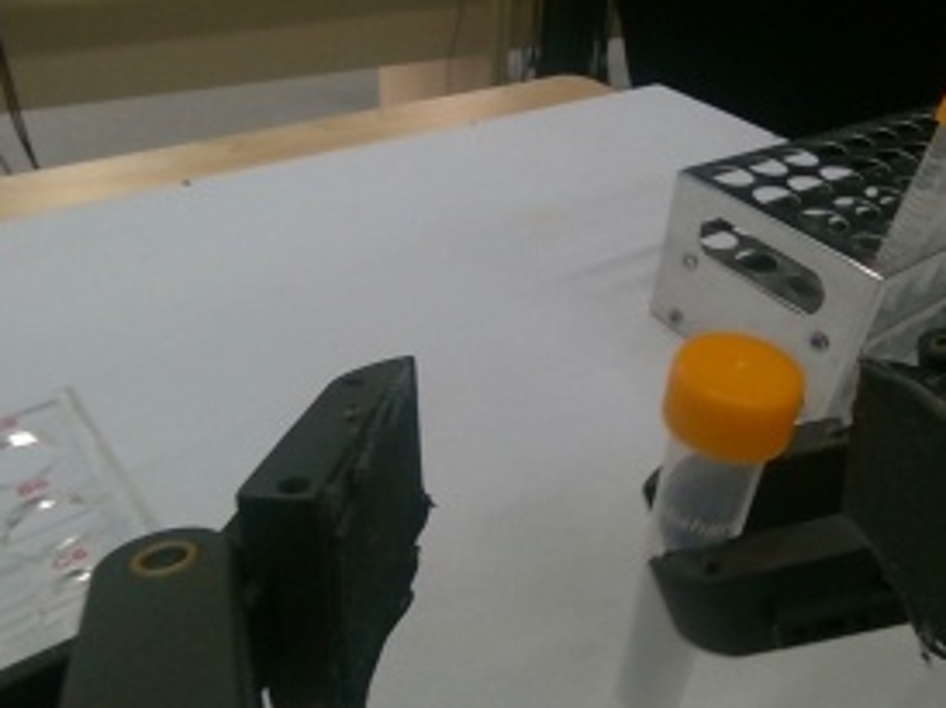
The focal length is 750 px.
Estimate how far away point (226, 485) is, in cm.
25.7
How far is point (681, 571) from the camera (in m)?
0.13
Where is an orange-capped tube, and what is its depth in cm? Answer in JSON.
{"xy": [733, 385], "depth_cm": 11.5}
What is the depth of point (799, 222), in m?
0.29
